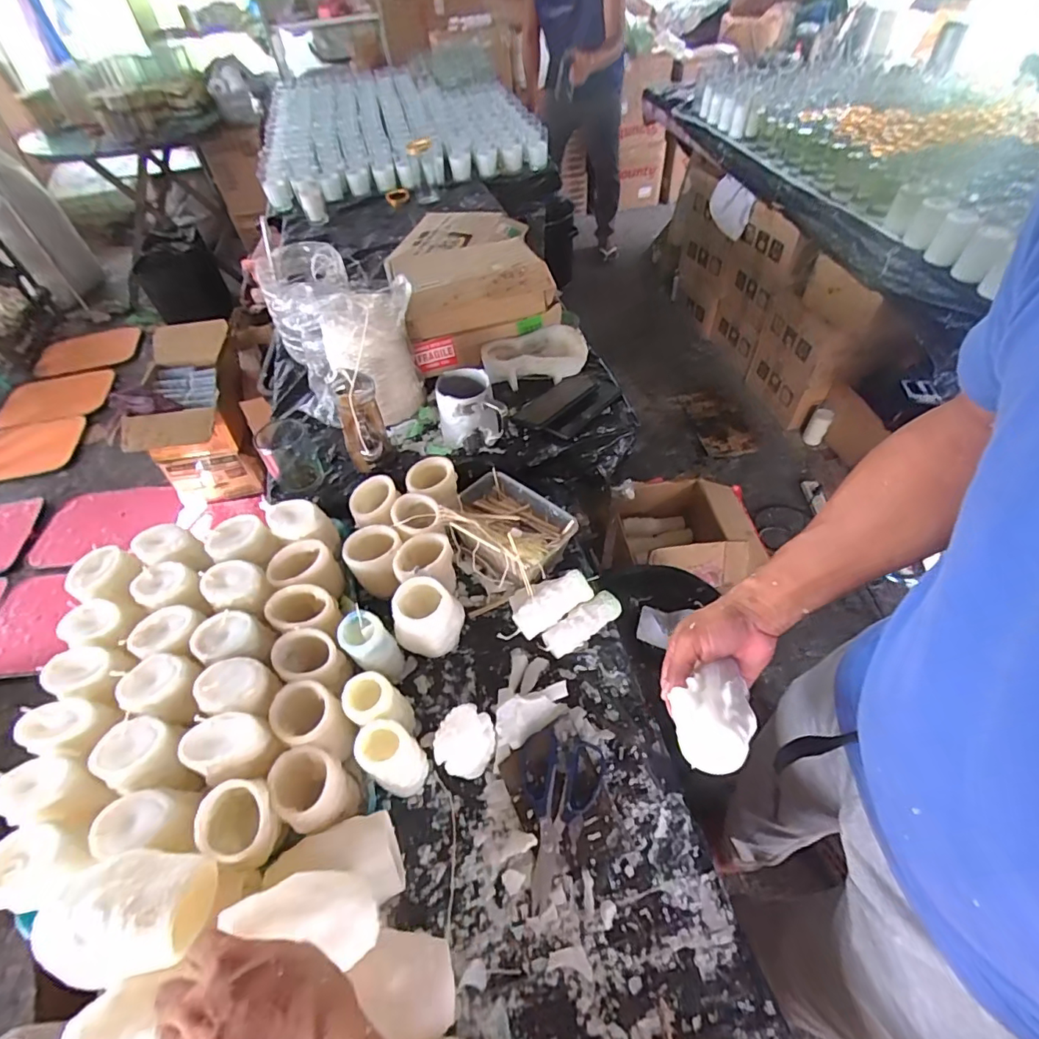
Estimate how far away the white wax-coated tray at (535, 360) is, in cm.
92.2
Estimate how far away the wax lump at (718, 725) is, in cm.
46.1
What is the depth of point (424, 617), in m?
0.599
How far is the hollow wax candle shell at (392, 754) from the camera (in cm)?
54.3
